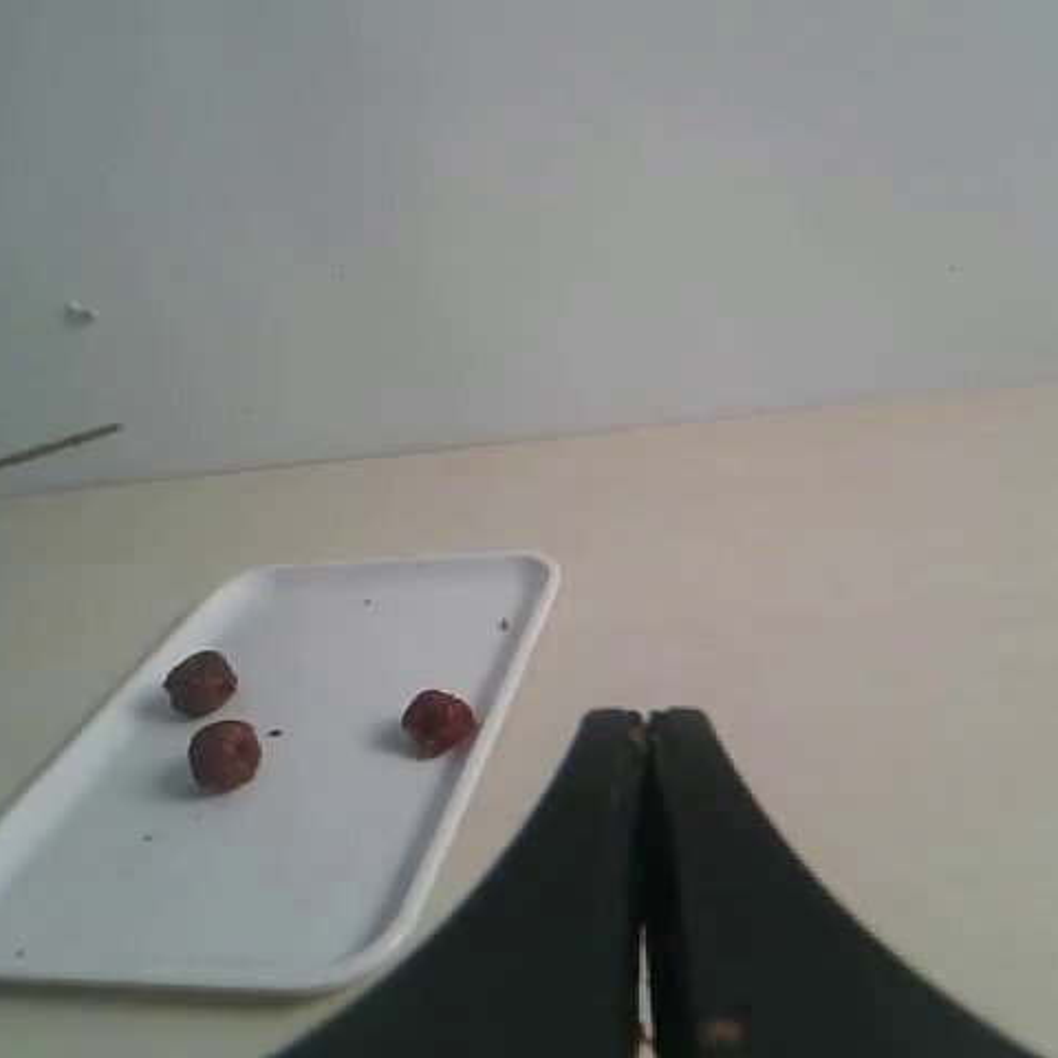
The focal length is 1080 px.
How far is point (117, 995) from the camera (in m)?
0.36
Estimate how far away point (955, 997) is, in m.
0.31
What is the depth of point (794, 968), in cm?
7.0
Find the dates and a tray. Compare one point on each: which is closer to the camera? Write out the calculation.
Dates: at (228, 757), depth ≈ 43.8 cm
Tray: at (318, 871), depth ≈ 39.5 cm
Depths: 39.5 < 43.8
Closer to the camera: tray
